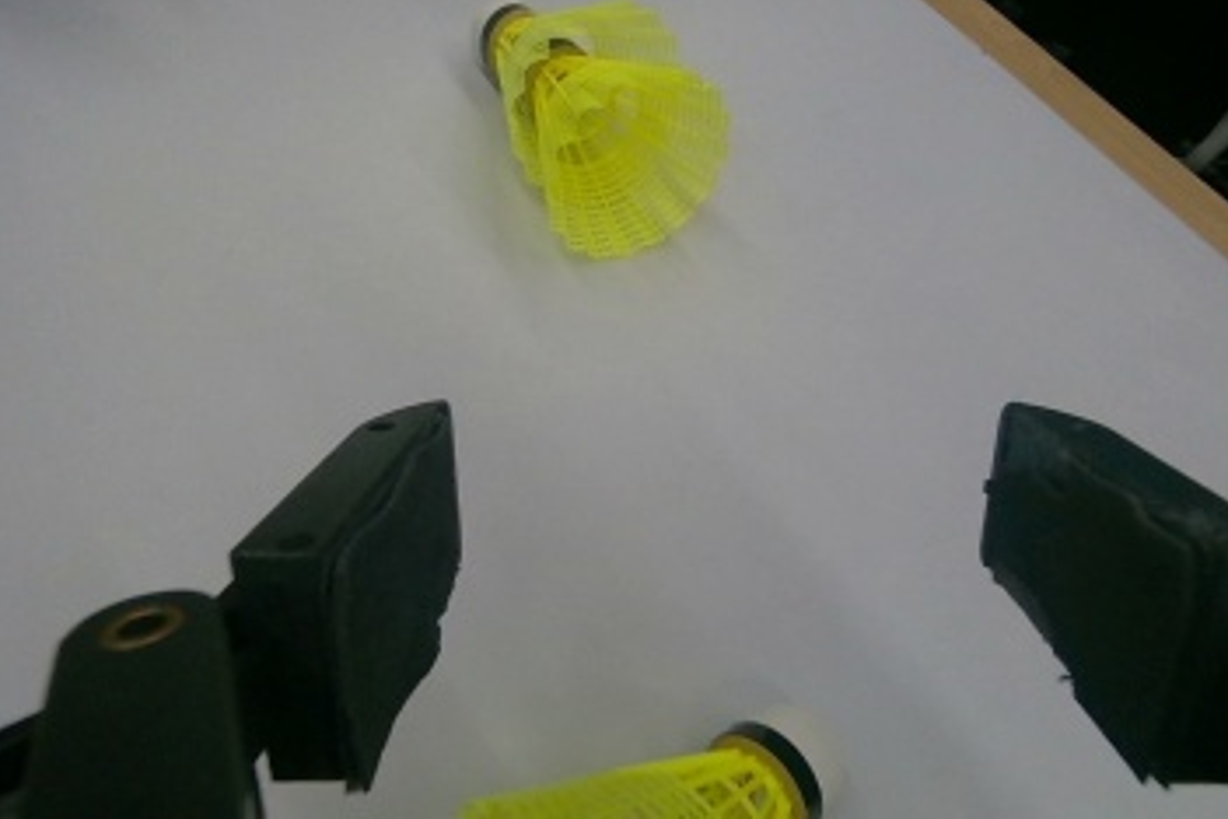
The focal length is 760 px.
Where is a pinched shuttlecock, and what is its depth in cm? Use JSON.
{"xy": [617, 120], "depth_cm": 24.9}
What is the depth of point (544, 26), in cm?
24.6
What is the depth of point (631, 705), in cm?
18.1
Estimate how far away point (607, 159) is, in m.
0.25
